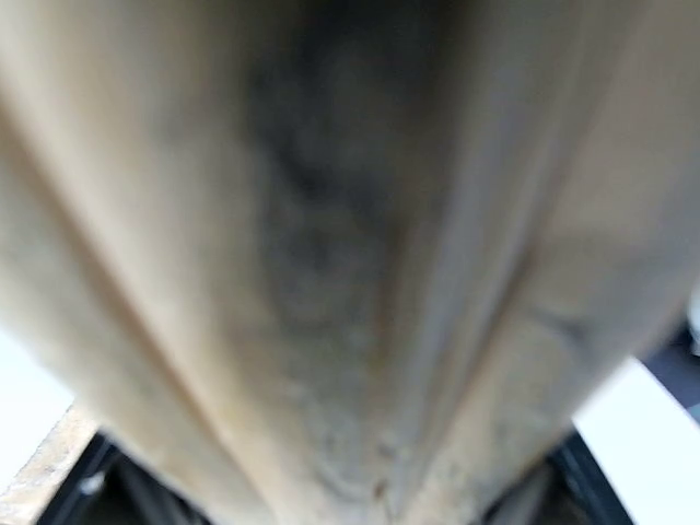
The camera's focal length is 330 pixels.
Question: Camera distance of point (350, 347)?
Answer: 3.1 inches

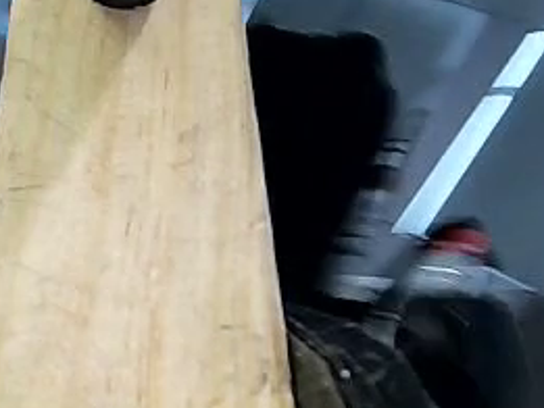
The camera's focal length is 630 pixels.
Question: Camera distance of point (92, 298)?
Answer: 3.0 inches

